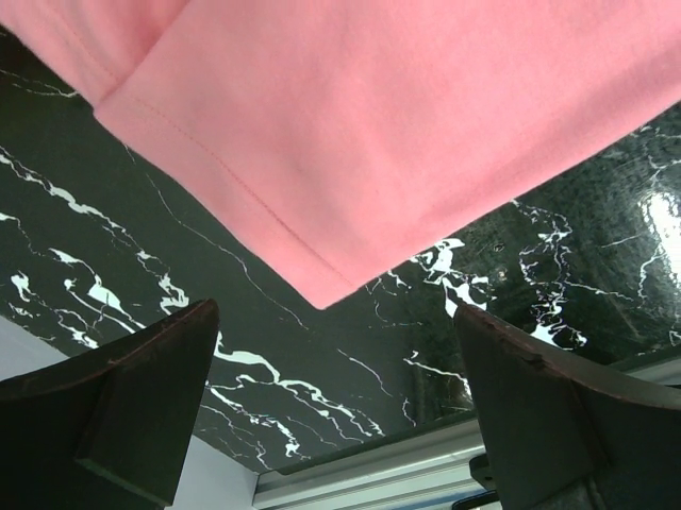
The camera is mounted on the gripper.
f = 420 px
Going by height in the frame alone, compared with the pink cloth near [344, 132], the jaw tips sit lower.
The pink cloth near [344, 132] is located 7 centimetres from the end effector's fingertips.
